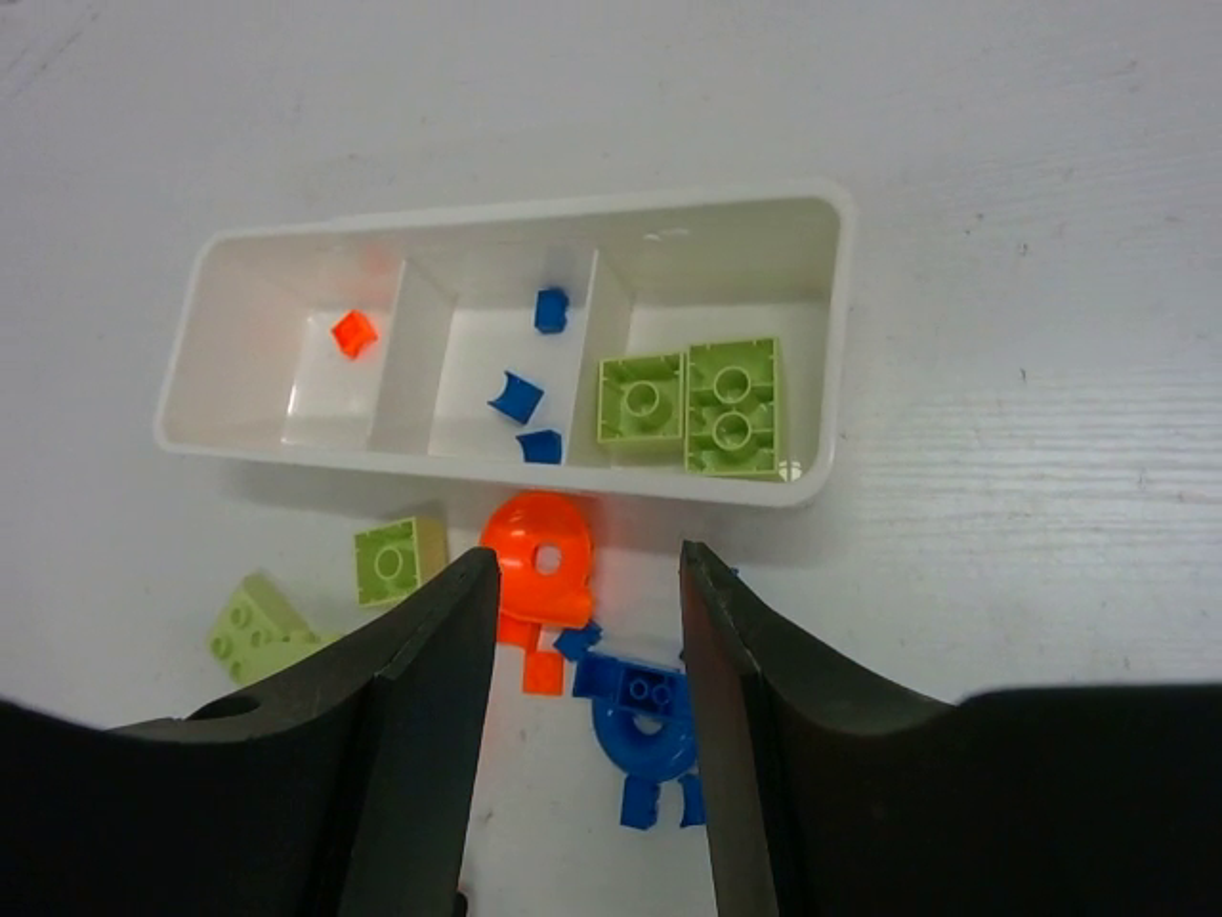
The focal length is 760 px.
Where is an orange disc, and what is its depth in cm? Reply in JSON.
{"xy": [537, 533], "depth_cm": 28.8}
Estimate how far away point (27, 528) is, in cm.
42.6
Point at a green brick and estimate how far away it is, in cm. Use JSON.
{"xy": [401, 554], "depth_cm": 29.9}
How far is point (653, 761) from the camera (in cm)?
25.3
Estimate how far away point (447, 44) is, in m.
0.379
